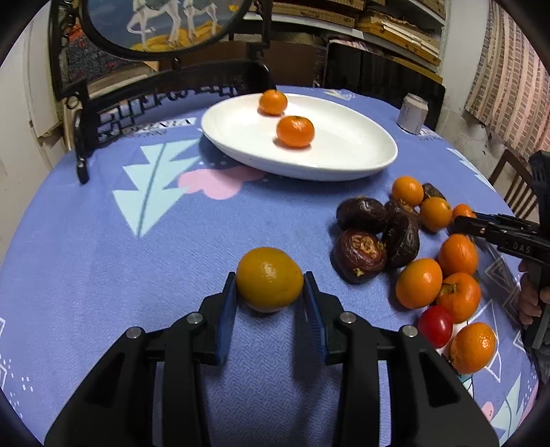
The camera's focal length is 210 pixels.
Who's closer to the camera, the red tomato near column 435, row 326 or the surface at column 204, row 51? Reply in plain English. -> The red tomato near column 435, row 326 is closest.
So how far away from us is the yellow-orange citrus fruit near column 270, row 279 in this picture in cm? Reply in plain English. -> Close to 10.3 cm.
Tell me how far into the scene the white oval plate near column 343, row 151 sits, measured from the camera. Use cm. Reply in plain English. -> It's 25.4 cm away.
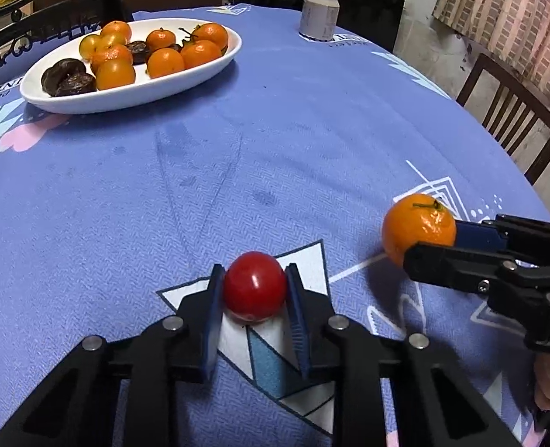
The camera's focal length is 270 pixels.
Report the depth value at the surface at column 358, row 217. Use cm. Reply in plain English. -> I'd estimate 16.8 cm.
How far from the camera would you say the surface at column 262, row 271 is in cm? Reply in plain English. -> Estimated at 10.9 cm.
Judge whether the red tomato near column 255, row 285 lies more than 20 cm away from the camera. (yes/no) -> no
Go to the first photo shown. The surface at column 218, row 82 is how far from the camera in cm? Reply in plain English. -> Approximately 32.3 cm.
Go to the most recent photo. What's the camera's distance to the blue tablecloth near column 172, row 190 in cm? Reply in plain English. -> I'd estimate 15.4 cm.
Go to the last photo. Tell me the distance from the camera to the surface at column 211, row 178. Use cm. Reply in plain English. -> Somewhere near 16.4 cm.
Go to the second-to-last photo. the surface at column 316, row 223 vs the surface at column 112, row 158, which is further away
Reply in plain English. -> The farther one is the surface at column 112, row 158.
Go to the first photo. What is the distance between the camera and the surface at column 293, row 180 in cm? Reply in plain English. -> I'd say 20.9 cm.
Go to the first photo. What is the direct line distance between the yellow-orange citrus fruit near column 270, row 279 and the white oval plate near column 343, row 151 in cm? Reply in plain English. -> About 21.6 cm apart.
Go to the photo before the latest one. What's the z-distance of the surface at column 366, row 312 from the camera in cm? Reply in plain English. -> Maybe 12.5 cm.
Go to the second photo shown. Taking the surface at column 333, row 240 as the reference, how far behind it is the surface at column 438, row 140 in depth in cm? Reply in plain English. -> About 9.4 cm.
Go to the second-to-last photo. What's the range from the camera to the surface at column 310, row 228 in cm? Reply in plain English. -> Approximately 17.0 cm.
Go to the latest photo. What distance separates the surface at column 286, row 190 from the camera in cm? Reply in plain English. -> 17.1 cm from the camera.
